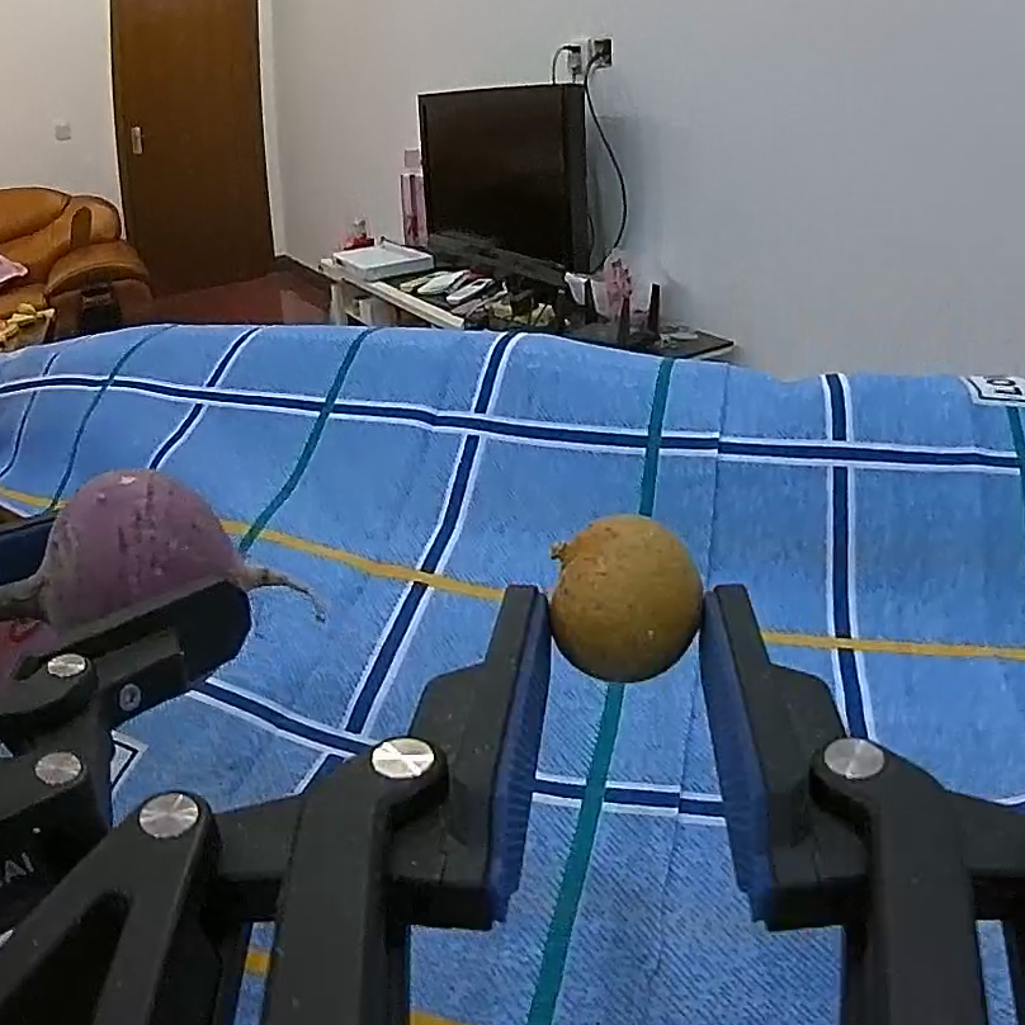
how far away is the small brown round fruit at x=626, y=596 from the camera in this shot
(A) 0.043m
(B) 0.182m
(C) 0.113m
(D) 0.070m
(C) 0.113m

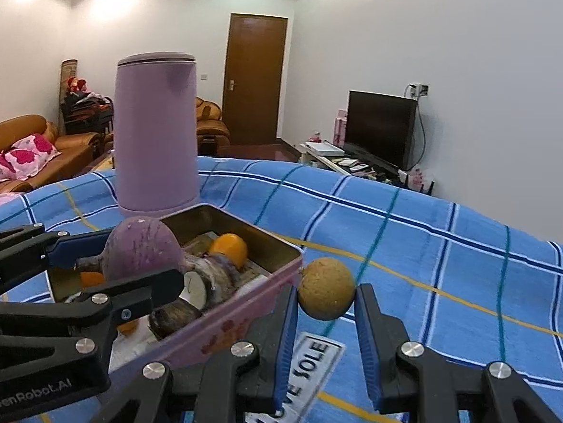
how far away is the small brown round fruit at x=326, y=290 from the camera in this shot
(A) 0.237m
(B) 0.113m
(B) 0.113m

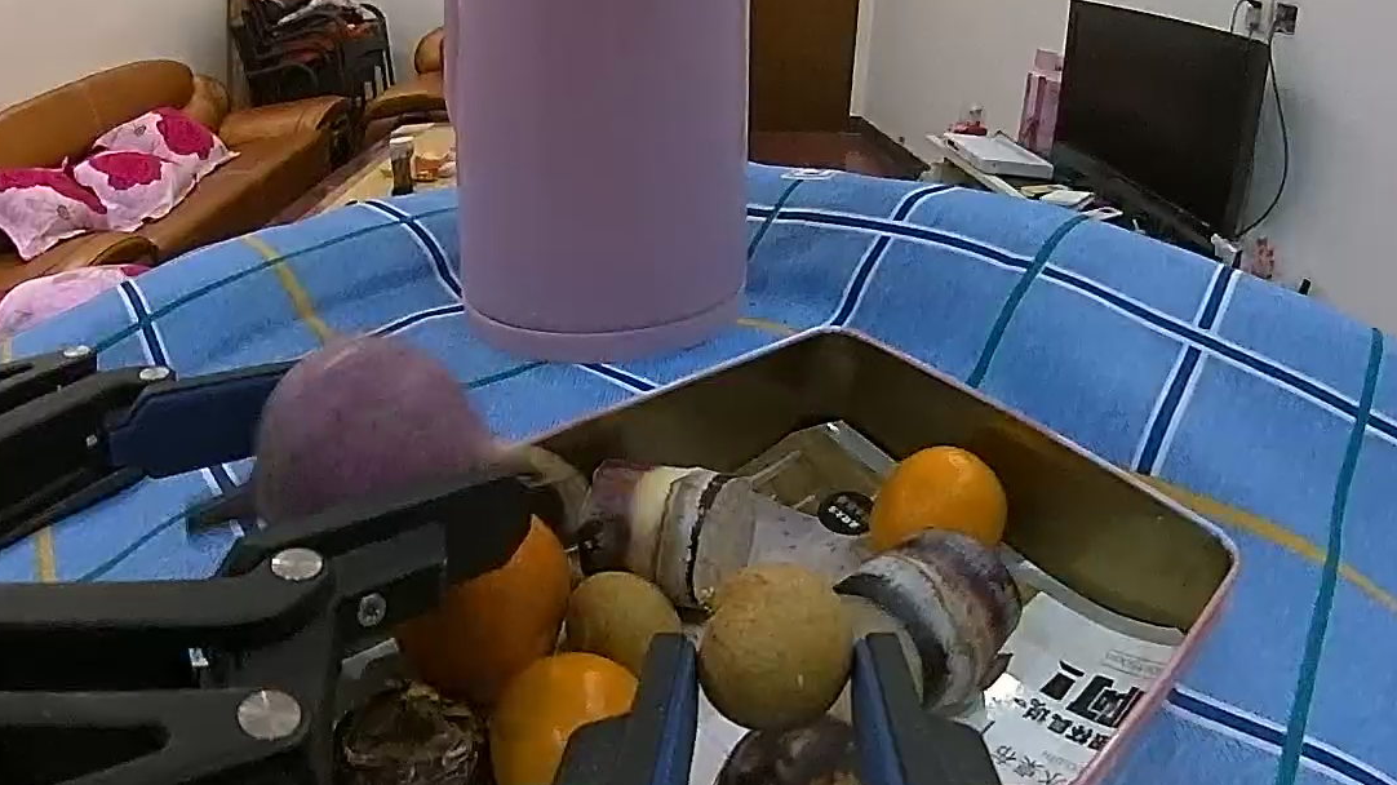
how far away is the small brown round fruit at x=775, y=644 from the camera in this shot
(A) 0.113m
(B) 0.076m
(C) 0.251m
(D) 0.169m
(A) 0.113m

